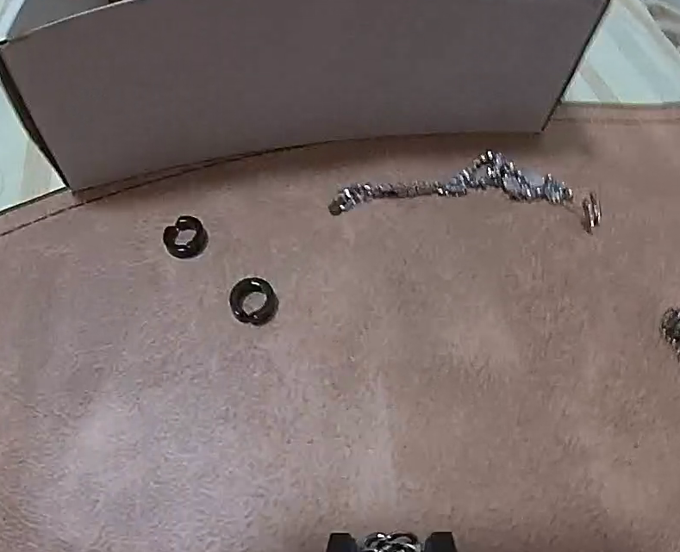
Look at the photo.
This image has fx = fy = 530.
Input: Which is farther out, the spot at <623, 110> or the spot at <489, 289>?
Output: The spot at <623, 110> is farther.
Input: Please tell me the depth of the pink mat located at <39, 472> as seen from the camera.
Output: The pink mat located at <39, 472> sits about 125 millimeters away.
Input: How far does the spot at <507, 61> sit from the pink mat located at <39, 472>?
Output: 189 millimeters
